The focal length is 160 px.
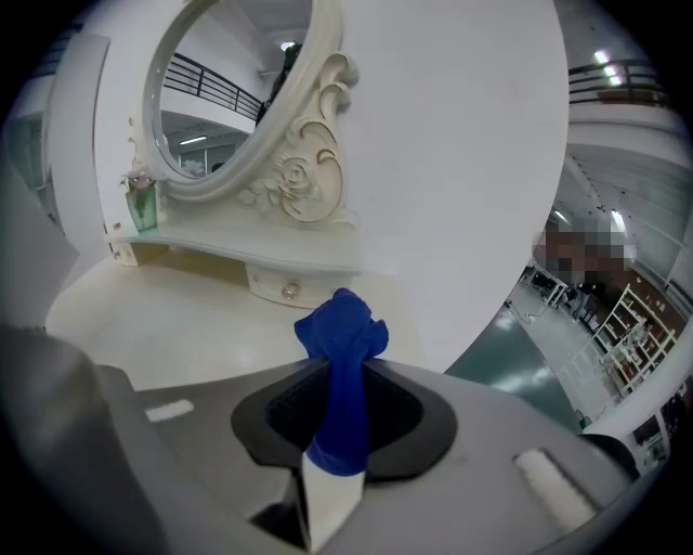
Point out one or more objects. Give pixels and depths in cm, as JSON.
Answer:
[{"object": "blue cloth", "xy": [342, 332], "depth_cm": 10.6}]

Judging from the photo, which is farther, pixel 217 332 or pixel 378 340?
pixel 217 332

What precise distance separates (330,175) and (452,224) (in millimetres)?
259

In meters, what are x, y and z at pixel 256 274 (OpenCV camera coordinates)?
(-0.142, -0.002, 0.237)

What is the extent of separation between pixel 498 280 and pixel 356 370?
0.52 metres

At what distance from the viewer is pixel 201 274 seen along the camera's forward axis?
0.933 feet

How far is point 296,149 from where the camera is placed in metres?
0.23

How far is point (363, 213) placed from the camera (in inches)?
12.10

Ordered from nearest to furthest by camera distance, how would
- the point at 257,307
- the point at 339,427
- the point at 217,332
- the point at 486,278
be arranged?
the point at 339,427
the point at 217,332
the point at 257,307
the point at 486,278

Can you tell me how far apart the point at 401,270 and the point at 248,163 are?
0.39 m

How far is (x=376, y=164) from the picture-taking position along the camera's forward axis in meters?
0.25

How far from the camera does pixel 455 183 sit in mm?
252

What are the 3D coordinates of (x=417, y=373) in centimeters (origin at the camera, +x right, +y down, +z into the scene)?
(3.9, 5.4, 7.9)

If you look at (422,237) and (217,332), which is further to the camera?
(422,237)

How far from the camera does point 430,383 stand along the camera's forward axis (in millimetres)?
67

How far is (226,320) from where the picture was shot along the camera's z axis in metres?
0.22

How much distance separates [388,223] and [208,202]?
393 mm

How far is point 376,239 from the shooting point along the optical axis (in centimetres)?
33.6
